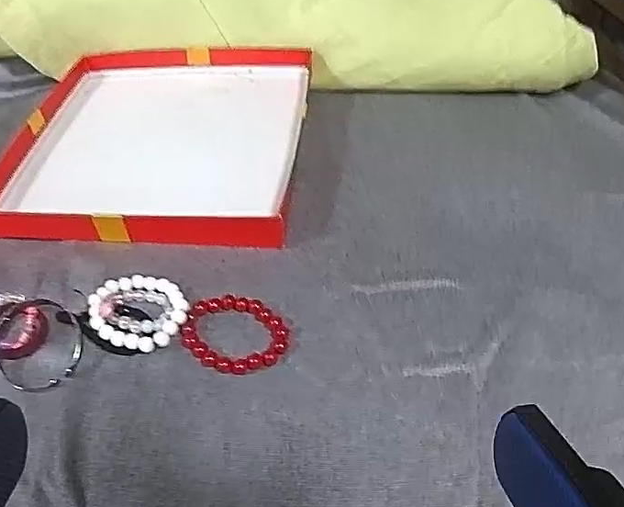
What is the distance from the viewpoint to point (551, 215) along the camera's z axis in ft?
1.459

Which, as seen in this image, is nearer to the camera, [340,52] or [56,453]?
[56,453]

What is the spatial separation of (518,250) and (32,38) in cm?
54.5

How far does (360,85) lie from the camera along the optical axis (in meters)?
0.579

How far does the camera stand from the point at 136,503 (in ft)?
0.882

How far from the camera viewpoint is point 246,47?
1.872 feet

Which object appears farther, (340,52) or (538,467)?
(340,52)

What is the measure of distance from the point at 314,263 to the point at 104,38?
14.67 inches

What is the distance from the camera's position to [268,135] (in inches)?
19.95

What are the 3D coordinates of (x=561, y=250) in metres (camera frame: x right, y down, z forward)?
(0.197, -0.002, 0.415)

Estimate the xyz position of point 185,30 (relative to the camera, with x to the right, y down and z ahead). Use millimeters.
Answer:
(-132, -239, 562)

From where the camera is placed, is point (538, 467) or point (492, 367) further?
point (492, 367)

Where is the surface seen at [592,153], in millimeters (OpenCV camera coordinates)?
(287, -98, 518)

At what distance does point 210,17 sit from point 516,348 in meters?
0.445

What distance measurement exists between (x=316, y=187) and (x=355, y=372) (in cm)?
18.0

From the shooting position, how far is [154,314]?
1.181 ft

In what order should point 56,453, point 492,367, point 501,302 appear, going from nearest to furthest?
point 56,453 → point 492,367 → point 501,302

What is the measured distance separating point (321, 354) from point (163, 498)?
128 mm

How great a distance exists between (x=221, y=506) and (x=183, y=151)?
320 mm

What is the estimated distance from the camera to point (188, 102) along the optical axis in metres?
0.553

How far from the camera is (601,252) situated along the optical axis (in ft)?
1.361

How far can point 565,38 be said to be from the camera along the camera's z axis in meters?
0.539

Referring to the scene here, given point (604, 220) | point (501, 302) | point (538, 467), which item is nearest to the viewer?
point (538, 467)
